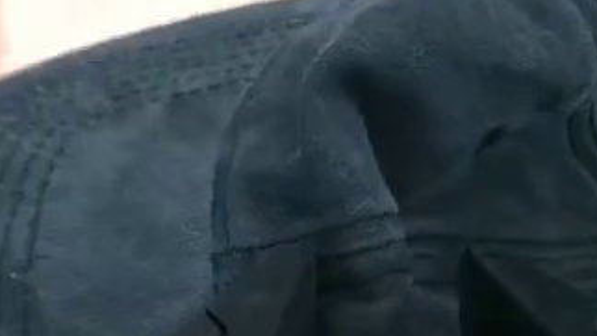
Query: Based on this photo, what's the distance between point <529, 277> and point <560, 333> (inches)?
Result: ~0.7 in
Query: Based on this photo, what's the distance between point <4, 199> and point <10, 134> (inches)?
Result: ~0.5 in
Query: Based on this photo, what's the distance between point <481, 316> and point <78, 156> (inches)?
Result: ~3.0 in
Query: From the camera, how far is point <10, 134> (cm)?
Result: ~11.7 cm
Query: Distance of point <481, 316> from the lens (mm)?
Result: ~93 mm
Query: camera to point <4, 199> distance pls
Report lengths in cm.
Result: ~11.1 cm
